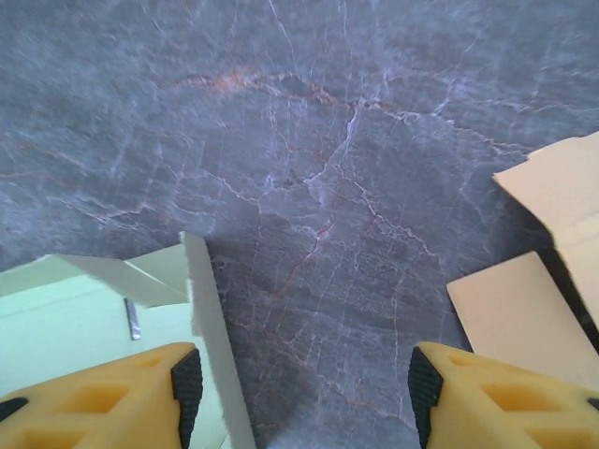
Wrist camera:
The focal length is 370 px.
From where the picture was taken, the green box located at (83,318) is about 6.9 inches away.
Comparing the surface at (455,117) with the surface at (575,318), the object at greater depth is the surface at (455,117).
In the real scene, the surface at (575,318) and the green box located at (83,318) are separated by 8.1 inches, point to point.
